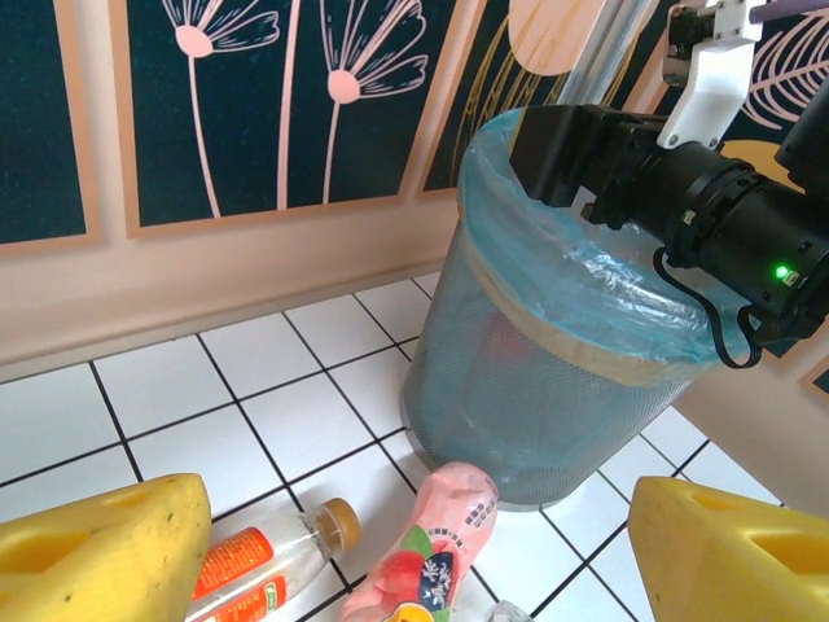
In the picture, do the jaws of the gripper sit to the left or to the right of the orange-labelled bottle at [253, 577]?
Right
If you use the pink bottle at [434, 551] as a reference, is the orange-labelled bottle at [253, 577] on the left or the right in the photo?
Left
